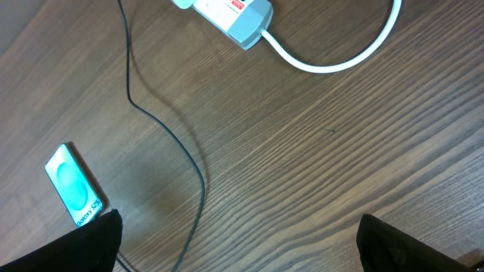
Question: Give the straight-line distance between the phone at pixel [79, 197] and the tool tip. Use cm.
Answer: 41.9 centimetres from the fingertips.

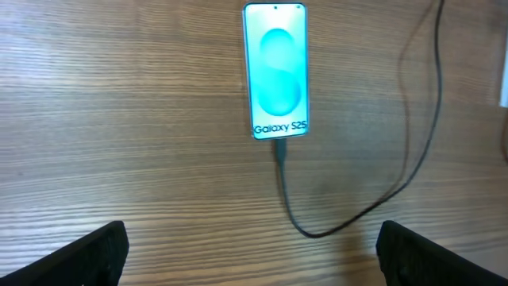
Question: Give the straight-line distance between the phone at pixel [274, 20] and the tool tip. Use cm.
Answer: 24.4 centimetres from the fingertips.

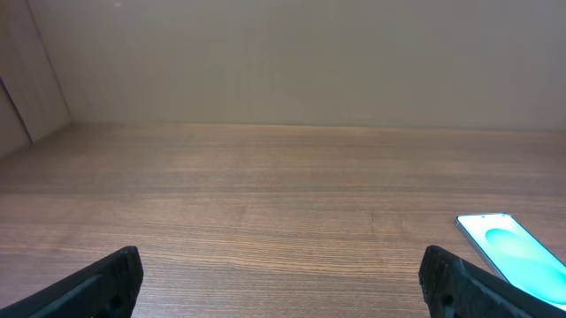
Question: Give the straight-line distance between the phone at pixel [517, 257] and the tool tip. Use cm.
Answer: 32.7 centimetres from the fingertips.

